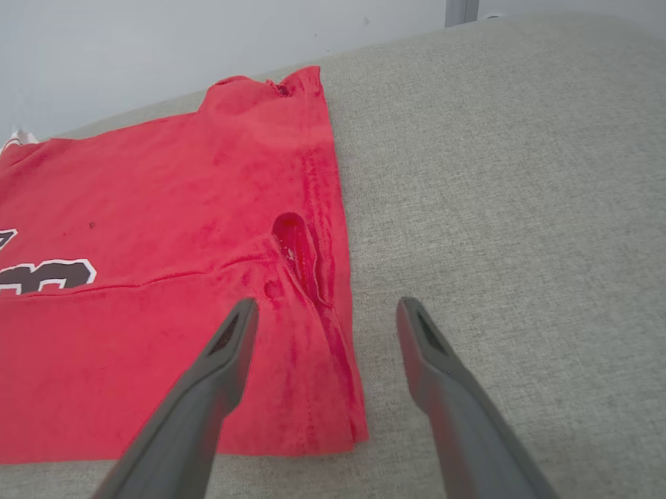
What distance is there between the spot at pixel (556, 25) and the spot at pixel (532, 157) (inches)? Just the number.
6.9
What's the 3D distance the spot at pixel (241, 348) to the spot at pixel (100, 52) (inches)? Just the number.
20.3
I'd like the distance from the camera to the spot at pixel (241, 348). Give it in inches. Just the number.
3.3
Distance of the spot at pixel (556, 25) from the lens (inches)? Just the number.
10.9
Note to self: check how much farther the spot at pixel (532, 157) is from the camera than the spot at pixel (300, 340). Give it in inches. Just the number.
1.9
